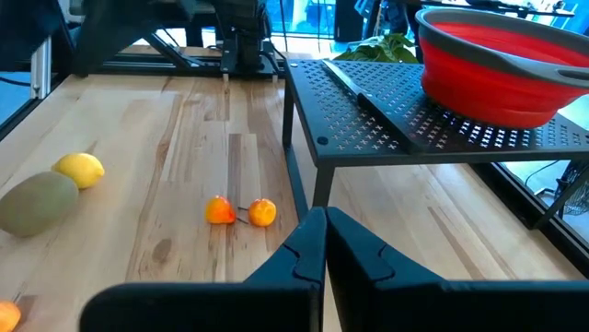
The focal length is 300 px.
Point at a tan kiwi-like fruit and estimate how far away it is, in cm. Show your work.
Pixel: (40, 201)
Endpoints: (22, 182), (51, 225)
Apparent span = sqrt((51 - 22)^2 + (225 - 182)^2) = 52 px
Physical span: about 5.1 cm
Distance = focal length * physical span / apparent span = 300 * 5.1 / 52 = 29.4 cm
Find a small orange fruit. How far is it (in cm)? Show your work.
Pixel: (262, 207)
Endpoints: (248, 212), (276, 212)
Apparent span = 276 - 248 = 28 px
Physical span: about 3.2 cm
Distance = focal length * physical span / apparent span = 300 * 3.2 / 28 = 34.3 cm
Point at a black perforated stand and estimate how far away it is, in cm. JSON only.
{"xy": [351, 138], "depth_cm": 27.0}
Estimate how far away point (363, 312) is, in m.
0.06
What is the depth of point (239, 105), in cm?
56.7
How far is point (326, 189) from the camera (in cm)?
27.2
